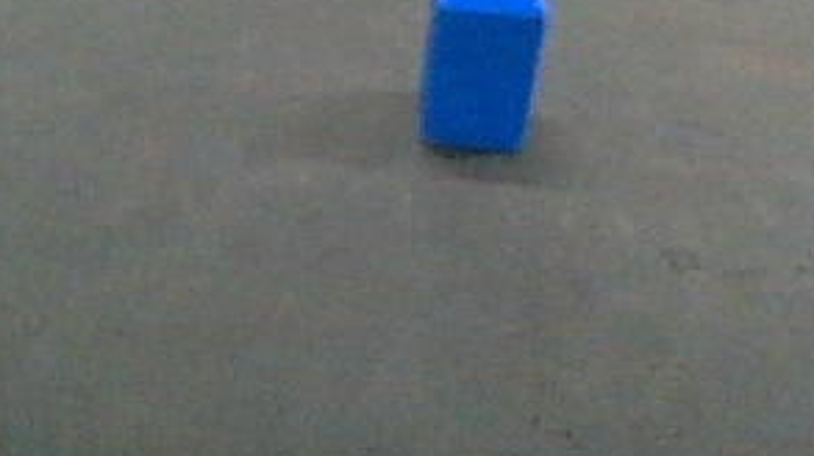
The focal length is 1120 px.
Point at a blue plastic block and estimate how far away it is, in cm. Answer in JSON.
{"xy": [493, 9], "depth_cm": 46.0}
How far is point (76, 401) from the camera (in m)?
0.366
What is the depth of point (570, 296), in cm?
42.1
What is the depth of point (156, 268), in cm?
41.9
